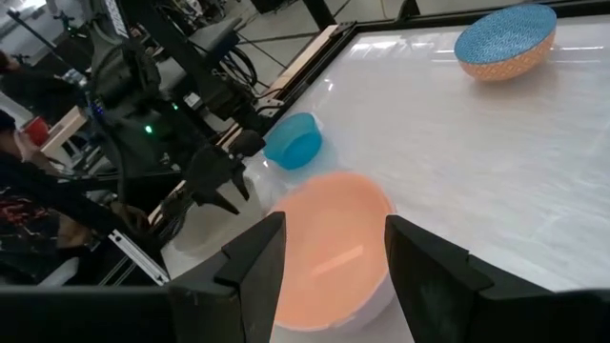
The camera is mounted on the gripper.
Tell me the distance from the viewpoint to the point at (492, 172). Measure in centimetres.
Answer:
35.0 cm.
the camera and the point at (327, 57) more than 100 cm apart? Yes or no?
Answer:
No.
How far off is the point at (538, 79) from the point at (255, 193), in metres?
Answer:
0.475 m.
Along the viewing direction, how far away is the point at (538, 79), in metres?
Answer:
0.397 m.
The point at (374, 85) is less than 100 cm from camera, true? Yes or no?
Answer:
Yes.
